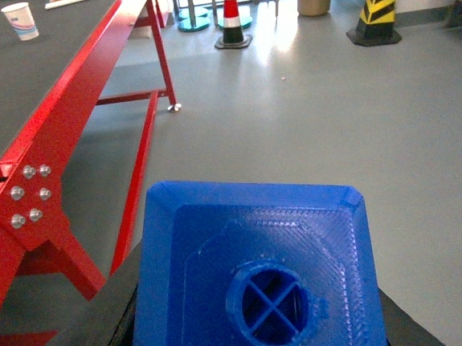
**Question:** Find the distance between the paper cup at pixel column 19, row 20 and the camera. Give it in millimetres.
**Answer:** 925

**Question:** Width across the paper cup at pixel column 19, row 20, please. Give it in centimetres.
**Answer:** 6

